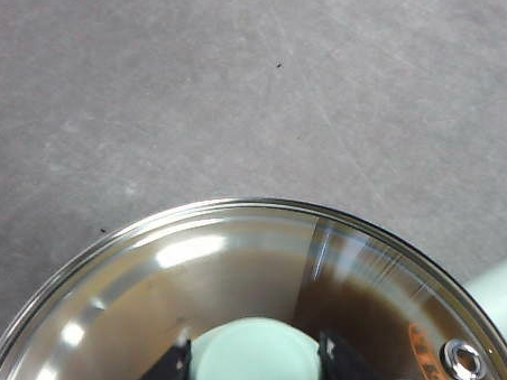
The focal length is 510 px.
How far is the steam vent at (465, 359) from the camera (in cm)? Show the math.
Real size ≈ 1.1 cm
Endpoints: (450, 375), (475, 350)
Size in the image = √((475 − 450)² + (375 − 350)²) = 35 px
Depth = focal length × real size ÷ size in the image = 510 × 1.1 ÷ 35 = 16.0 cm
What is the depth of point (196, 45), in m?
0.479
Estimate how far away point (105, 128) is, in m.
0.416
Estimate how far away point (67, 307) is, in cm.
15.8
